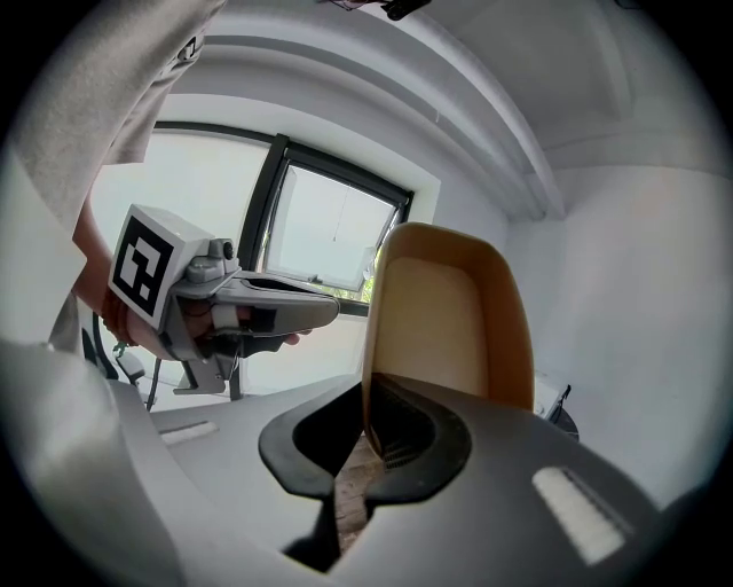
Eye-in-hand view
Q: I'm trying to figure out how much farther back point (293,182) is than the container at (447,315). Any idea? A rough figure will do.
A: 31 inches
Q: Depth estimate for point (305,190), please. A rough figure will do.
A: 39 inches
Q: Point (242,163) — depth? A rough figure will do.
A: 28 inches
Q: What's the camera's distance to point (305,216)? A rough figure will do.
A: 42 inches
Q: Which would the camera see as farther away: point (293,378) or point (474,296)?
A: point (293,378)
